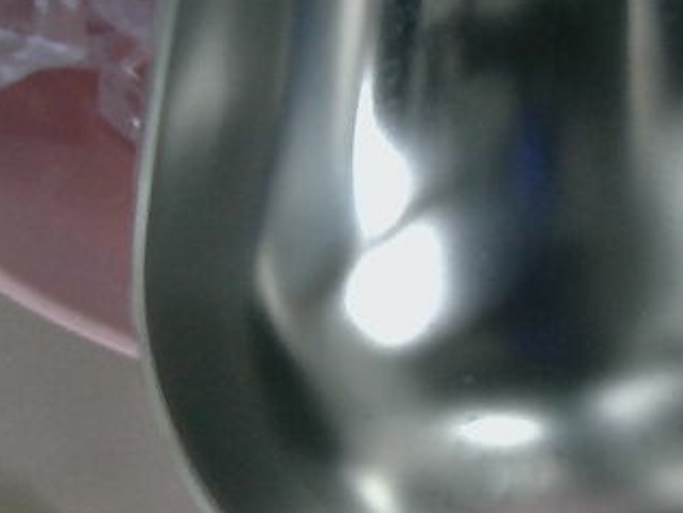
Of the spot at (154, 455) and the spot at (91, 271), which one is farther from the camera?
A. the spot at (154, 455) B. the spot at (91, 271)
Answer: A
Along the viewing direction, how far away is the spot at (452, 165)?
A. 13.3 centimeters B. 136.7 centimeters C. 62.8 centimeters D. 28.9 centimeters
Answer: A
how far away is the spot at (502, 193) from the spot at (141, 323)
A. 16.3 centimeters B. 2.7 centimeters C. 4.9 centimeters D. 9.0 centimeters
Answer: C
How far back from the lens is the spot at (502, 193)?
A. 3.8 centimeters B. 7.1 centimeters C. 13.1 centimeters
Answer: C
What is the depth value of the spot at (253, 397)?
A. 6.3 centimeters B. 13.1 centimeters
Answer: B
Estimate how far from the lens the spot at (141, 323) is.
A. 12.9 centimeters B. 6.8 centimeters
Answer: A
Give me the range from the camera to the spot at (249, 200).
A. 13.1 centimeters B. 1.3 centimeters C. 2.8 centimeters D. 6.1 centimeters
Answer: A
